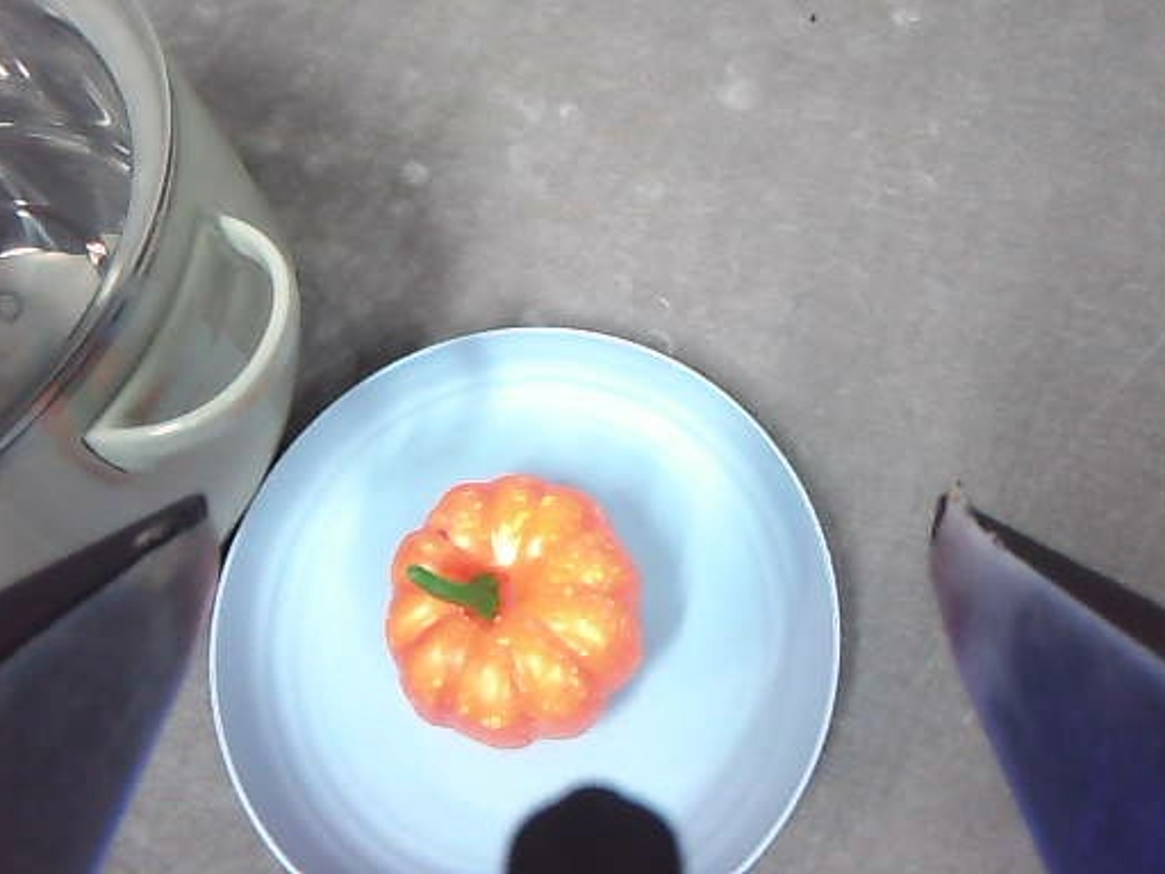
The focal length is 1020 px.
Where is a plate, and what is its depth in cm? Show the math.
Position in the image: (708, 467)
Endpoints: (525, 328), (525, 820)
Size in pixels = 820 − 328 = 492 px
Physical size ≈ 16.3 cm
Depth = focal length × physical size / size in pixels = 1020 × 16.3 / 492 = 33.8 cm
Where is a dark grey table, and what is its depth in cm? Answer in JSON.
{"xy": [788, 55], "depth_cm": 46.3}
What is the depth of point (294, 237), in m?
0.429
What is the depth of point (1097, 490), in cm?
36.3
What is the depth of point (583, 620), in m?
0.296
